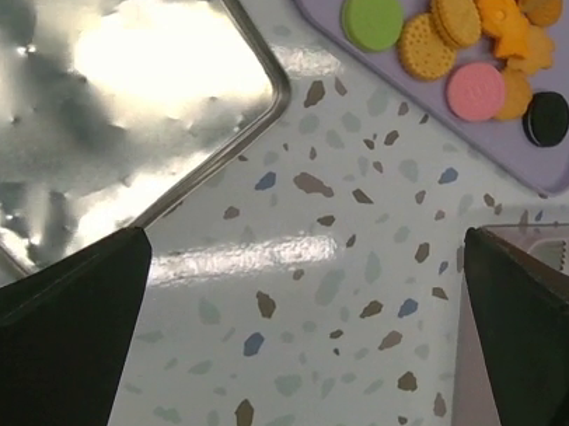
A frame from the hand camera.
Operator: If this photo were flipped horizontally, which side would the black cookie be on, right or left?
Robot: left
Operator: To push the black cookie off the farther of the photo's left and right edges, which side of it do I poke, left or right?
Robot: right
